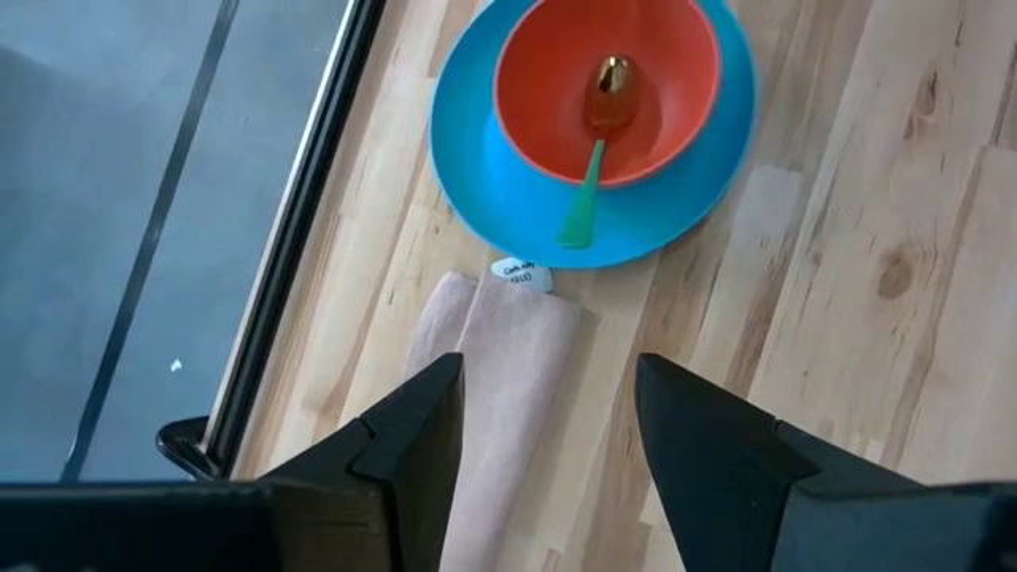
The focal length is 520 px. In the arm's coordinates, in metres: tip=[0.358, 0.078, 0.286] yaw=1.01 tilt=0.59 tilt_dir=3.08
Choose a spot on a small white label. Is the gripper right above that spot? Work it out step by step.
Small white label: at (520, 274)
Where the gripper would land: (650, 375)
Gap right in the image ~ -0.098 m
Gap up in the image ~ 0.083 m
Image right, in the arm's axes = (cos(yaw), sin(yaw)) = (cos(1.01), sin(1.01)) = (0.532, 0.847)
Image up, in the arm's axes = (-sin(yaw), cos(yaw)) = (-0.847, 0.532)
Move = gap right * image right + gap up * image up = -0.098 * (0.532, 0.847) + 0.083 * (-0.847, 0.532) = (-0.122, -0.039) m
Target = tip + move = (0.358, 0.078) + (-0.122, -0.039) = (0.236, 0.039) m
Distance to move = sqrt((-0.122)**2 + (-0.039)**2) = 0.128 m
Lined up (within 0.02 m)? 0.128 >= 0.02, so no
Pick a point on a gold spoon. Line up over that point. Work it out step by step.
Gold spoon: at (601, 119)
Where the gripper would land: (650, 375)
Gap right in the image ~ -0.026 m
Gap up in the image ~ 0.199 m
Image right, in the arm's axes = (cos(yaw), sin(yaw)) = (cos(1.01), sin(1.01)) = (0.532, 0.847)
Image up, in the arm's axes = (-sin(yaw), cos(yaw)) = (-0.847, 0.532)
Move = gap right * image right + gap up * image up = -0.026 * (0.532, 0.847) + 0.199 * (-0.847, 0.532) = (-0.182, 0.084) m
Target = tip + move = (0.358, 0.078) + (-0.182, 0.084) = (0.176, 0.162) m
Distance to move = sqrt((-0.182)**2 + 0.084**2) = 0.200 m
Lined up before the move (within 0.02 m)? 0.200 >= 0.02, so no
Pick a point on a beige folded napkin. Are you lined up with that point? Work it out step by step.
Beige folded napkin: at (506, 390)
Where the gripper would land: (650, 375)
Gap right in the image ~ -0.110 m
Gap up in the image ~ -0.010 m
Image right, in the arm's axes = (cos(yaw), sin(yaw)) = (cos(1.01), sin(1.01)) = (0.532, 0.847)
Image up, in the arm's axes = (-sin(yaw), cos(yaw)) = (-0.847, 0.532)
Move = gap right * image right + gap up * image up = -0.110 * (0.532, 0.847) + (-0.010) * (-0.847, 0.532) = (-0.050, -0.098) m
Target = tip + move = (0.358, 0.078) + (-0.050, -0.098) = (0.308, -0.020) m
Distance to move = sqrt((-0.050)**2 + (-0.098)**2) = 0.110 m
Lined up (within 0.02 m)? 0.110 >= 0.02, so no
